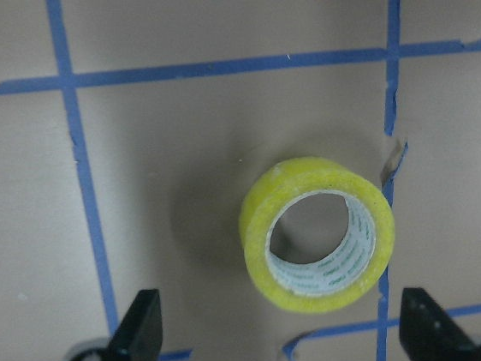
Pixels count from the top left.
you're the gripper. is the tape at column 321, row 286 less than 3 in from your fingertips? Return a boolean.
false

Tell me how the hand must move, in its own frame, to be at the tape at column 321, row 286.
right: 1.6 in, down: 2.2 in, forward: 5.6 in

